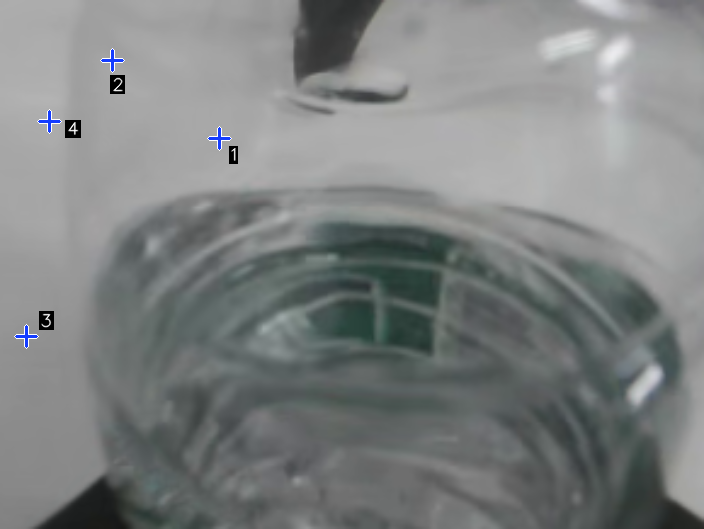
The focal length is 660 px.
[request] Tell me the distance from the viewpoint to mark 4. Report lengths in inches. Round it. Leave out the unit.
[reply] 13
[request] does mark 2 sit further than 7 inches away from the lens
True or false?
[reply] True.
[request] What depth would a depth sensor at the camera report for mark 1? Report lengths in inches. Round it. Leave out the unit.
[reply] 13
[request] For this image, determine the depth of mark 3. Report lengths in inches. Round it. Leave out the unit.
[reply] 8
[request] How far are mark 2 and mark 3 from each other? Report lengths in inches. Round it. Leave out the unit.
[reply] 10
